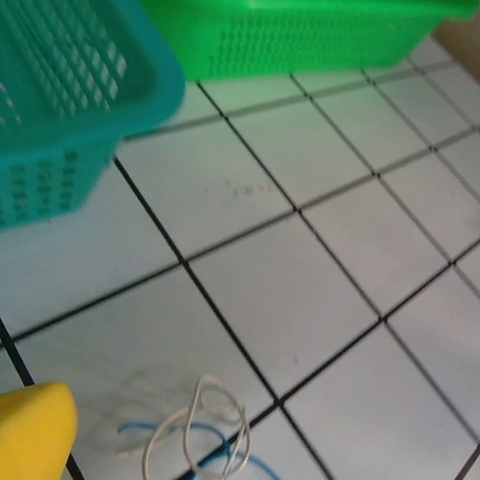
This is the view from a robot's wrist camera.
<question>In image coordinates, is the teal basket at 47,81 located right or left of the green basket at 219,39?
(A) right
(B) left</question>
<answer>B</answer>
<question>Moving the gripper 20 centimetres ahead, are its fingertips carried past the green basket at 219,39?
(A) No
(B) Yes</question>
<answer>A</answer>
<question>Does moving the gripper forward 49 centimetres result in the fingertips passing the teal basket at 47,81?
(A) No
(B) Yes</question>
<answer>B</answer>
